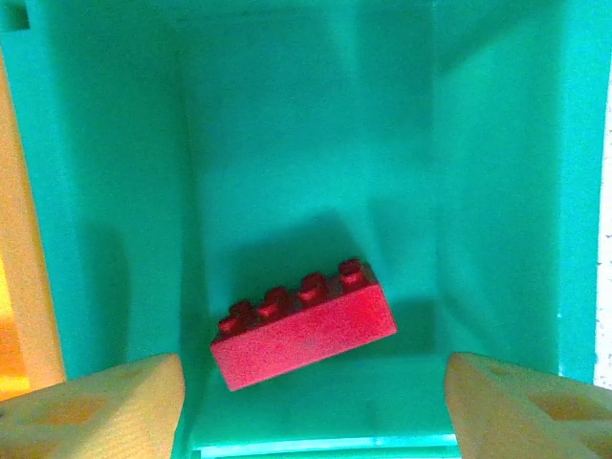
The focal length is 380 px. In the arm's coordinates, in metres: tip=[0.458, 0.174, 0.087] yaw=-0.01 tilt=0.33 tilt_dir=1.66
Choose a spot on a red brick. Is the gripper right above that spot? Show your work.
Red brick: pixel (304, 335)
Where the gripper would land: (315, 318)
Offset right in the image ~ -0.004 m
Offset up in the image ~ -0.006 m
Image right, in the arm's axes = (cos(yaw), sin(yaw)) = (cos(-0.01), sin(-0.01)) = (1.000, -0.010)
Image up, in the arm's axes = (-sin(yaw), cos(yaw)) = (0.010, 1.000)
Move = offset right * image right + offset up * image up = -0.004 * (1.000, -0.010) + (-0.006) * (0.010, 1.000) = (-0.004, -0.006) m
Target = tip + move = (0.458, 0.174) + (-0.004, -0.006) = (0.454, 0.168) m
Distance to move = sqrt((-0.004)**2 + (-0.006)**2) = 0.007 m
Lined up (within 0.02 m)? 0.007 < 0.02, so yes
